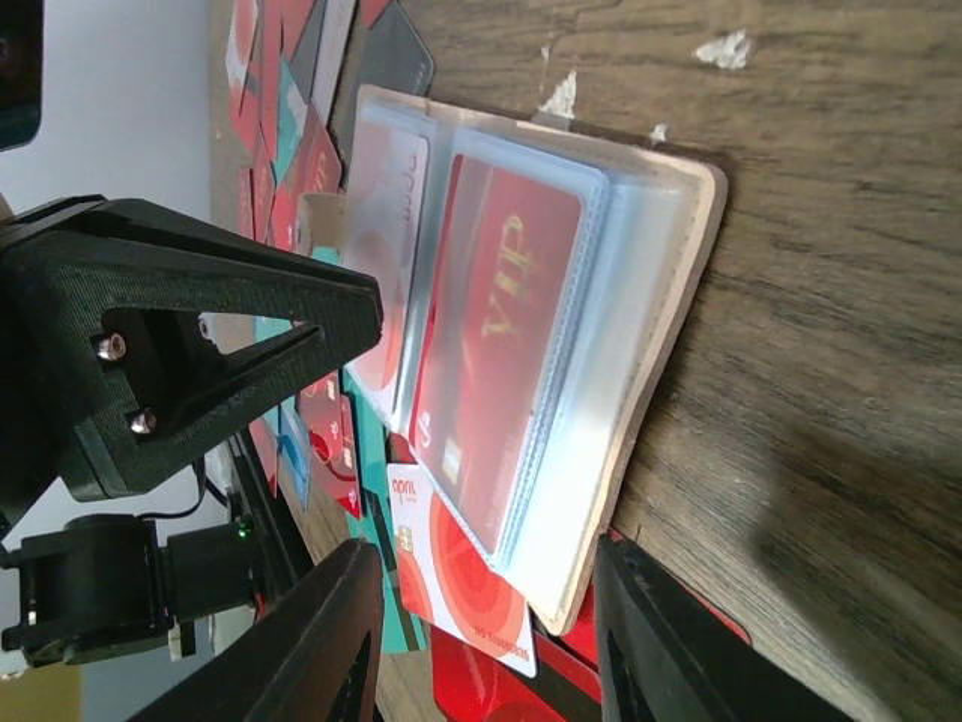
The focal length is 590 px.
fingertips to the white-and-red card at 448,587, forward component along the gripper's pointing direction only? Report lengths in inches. Approximately 2.6 in
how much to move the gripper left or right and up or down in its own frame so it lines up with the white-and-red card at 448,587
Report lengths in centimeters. Left by 1.2 cm, down by 7.3 cm
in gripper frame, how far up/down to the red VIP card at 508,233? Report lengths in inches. Up by 1.7 in
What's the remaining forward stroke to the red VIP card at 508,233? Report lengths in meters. Approximately 0.056 m
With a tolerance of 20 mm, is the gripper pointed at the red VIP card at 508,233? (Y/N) N
